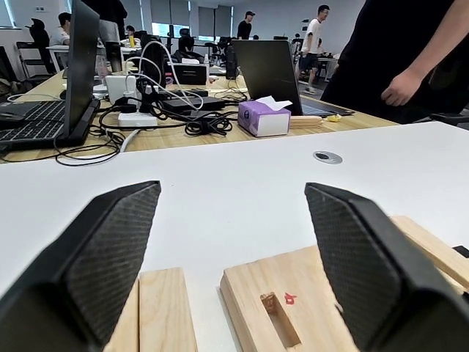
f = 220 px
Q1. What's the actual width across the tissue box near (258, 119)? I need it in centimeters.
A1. 8.6 cm

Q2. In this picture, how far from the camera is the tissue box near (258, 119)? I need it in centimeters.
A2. 55.4 cm

